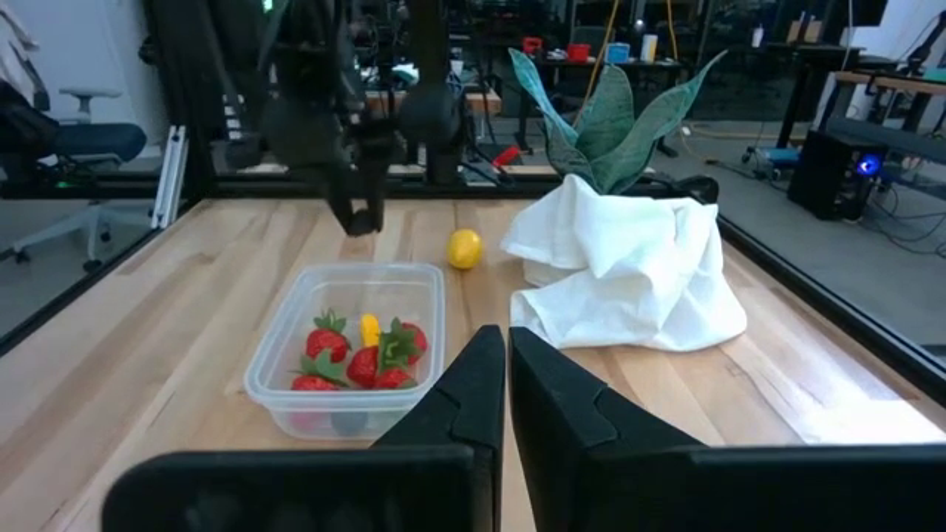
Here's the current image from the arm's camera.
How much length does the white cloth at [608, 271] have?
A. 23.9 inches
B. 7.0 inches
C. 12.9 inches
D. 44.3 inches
B. 7.0 inches
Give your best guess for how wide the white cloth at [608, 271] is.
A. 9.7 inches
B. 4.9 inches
B. 4.9 inches
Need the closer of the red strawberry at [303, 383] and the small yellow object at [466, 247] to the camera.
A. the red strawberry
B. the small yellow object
A. the red strawberry
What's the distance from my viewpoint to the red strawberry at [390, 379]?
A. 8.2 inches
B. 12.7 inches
B. 12.7 inches
